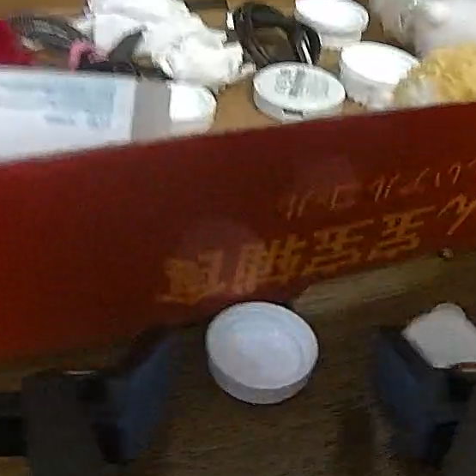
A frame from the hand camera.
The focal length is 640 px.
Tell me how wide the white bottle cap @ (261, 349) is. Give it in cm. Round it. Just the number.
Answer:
3
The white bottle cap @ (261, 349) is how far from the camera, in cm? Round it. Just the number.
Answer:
17
